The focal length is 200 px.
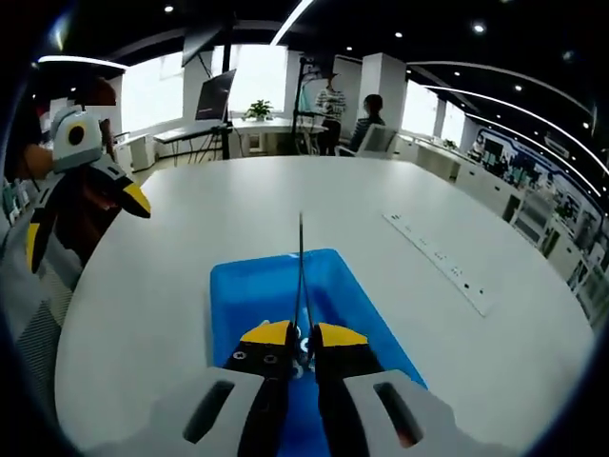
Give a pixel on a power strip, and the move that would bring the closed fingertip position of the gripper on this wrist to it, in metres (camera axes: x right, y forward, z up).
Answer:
(440, 258), offset (0.221, 0.154, 0.018)

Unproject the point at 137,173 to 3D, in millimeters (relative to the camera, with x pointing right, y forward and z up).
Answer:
(-3291, 2794, 1152)

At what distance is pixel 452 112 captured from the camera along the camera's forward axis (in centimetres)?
393.6

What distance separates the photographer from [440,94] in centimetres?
376.1

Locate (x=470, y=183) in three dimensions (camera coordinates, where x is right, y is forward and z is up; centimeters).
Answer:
(191.4, 169.6, 57.1)

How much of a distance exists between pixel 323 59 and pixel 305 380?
6.600 feet

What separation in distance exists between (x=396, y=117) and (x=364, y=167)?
4.055 meters

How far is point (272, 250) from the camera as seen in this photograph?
271 mm

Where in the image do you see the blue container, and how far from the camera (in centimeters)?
(284,290), 20.3 centimeters

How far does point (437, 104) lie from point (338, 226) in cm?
636.1

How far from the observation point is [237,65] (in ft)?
9.413

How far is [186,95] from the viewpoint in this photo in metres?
2.936

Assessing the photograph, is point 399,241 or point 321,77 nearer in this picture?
point 399,241

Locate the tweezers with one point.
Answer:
(301,276)

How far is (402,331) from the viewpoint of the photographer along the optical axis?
17.5 cm

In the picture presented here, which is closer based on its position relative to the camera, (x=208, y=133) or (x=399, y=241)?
(x=399, y=241)

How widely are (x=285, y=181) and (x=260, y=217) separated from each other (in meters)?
0.187

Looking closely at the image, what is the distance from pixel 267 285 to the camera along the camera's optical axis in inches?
7.51

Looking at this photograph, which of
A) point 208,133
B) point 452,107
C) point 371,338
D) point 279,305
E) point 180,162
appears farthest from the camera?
point 452,107

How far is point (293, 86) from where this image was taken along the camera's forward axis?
3.479 metres
